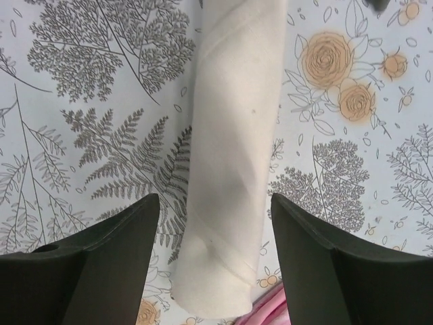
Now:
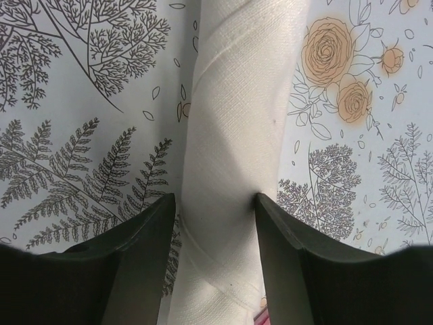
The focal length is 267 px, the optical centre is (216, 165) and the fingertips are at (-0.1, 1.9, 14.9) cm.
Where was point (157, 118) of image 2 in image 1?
[184, 110]
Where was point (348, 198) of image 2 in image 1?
[356, 192]
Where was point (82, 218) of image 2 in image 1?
[128, 181]
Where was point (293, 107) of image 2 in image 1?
[295, 105]
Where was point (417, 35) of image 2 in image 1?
[421, 43]
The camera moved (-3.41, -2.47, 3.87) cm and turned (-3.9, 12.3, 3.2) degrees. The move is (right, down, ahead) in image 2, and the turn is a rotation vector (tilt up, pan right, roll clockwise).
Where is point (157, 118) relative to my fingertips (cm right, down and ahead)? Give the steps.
Same point in image 1: (184, 110)
Lens distortion: small
Corrected for the turn = (184, 110) rotated by (3.9, -12.3, -3.2) degrees = (118, 91)
Parallax in x = 118 - 157 = -39 px
Pixels from centre = 118 - 216 = -98 px
Depth = (focal length * move right - pixels from centre * move ahead) / parallax = (267 * (-3.41) - (-98) * 3.87) / (-39) = (-910.47 - (-379.26)) / (-39) = -531.21 / (-39) = 13.6 cm
Right of the camera = (x - centre x) * depth / focal length = (157 - 216) * 13.6 / 267 = -3.0 cm
Down from the camera = (y - centre y) * depth / focal length = (118 - 165) * 13.6 / 267 = -2.4 cm
From the fingertips = (right, down, depth) - fingertips = (-3.0, -2.4, 13.6) - (-0.1, 1.9, 14.9) = (-2.9, -4.3, -1.3) cm
Between the fingers? no
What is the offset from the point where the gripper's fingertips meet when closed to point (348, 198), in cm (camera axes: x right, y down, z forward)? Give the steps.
Same point in image 1: (356, 192)
Lens distortion: small
Corrected for the turn = (356, 192) rotated by (3.9, -12.3, -3.2) degrees = (290, 167)
Parallax in x = 290 - 348 = -58 px
Pixels from centre = 290 - 216 = 74 px
Depth = (focal length * move right - pixels from centre * move ahead) / parallax = (267 * (-3.41) - 74 * 3.87) / (-58) = (-910.47 - 286.38) / (-58) = -1196.85 / (-58) = 20.6 cm
Right of the camera = (x - centre x) * depth / focal length = (348 - 216) * 20.6 / 267 = 10.2 cm
Down from the camera = (y - centre y) * depth / focal length = (198 - 165) * 20.6 / 267 = 2.5 cm
From the fingertips = (right, down, depth) - fingertips = (10.2, 2.5, 20.6) - (-0.1, 1.9, 14.9) = (10.3, 0.6, 5.7) cm
Between the fingers? no
